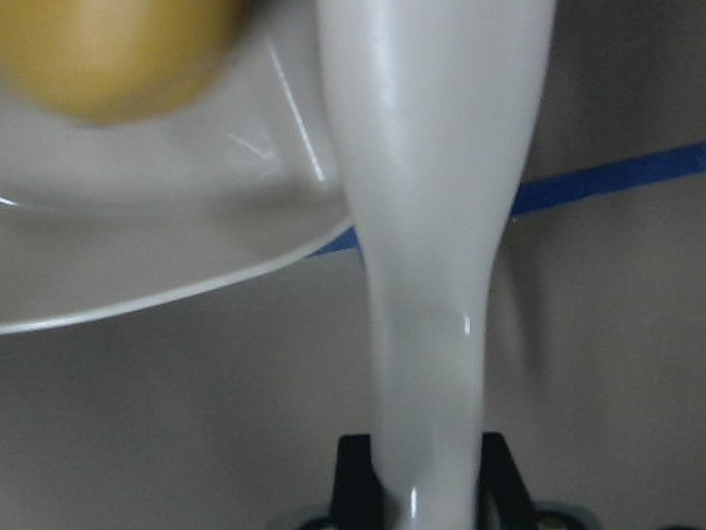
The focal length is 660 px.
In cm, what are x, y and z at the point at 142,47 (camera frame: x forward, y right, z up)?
(15.8, -5.0, 5.2)

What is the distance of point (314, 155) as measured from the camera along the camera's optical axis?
0.646 ft

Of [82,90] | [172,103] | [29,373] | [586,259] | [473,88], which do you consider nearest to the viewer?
[473,88]

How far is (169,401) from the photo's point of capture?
0.26 meters

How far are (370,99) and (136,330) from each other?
0.560 feet

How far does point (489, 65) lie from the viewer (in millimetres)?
102

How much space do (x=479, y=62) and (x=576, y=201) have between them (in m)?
0.11

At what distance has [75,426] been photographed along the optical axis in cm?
27.8

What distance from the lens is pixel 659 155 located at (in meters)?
0.19

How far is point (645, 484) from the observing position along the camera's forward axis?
0.868 feet

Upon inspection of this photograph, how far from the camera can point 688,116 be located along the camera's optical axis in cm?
18.4

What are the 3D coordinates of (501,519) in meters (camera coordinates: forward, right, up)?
(0.123, 0.027, -0.047)

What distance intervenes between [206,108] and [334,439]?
14.0 centimetres

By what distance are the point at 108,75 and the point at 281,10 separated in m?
0.05

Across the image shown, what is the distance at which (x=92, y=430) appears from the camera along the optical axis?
10.93 inches

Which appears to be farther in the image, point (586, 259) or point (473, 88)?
point (586, 259)

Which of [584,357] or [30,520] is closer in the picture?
[584,357]

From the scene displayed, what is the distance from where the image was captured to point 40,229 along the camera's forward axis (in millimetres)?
217

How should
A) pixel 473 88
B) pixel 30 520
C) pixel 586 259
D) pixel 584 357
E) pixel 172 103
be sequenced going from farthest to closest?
pixel 30 520 → pixel 584 357 → pixel 586 259 → pixel 172 103 → pixel 473 88

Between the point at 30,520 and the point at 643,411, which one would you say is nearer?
the point at 643,411

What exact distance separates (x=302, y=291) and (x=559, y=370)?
96 mm

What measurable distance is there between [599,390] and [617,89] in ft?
0.37

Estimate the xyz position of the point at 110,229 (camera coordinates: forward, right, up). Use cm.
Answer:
(21.6, -7.8, 1.1)
